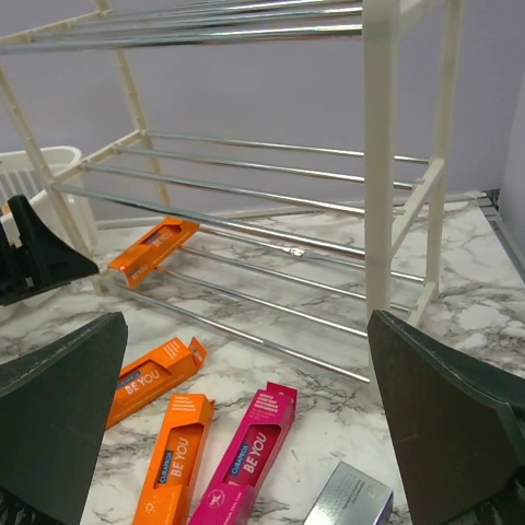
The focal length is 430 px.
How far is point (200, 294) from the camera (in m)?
0.632
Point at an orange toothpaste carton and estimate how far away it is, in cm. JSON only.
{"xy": [133, 265], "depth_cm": 61.9}
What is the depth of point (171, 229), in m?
0.681
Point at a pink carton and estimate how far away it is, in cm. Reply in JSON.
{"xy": [226, 503], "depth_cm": 35.6}
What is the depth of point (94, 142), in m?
0.774
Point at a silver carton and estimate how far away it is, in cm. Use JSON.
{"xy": [352, 498], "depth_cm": 33.8}
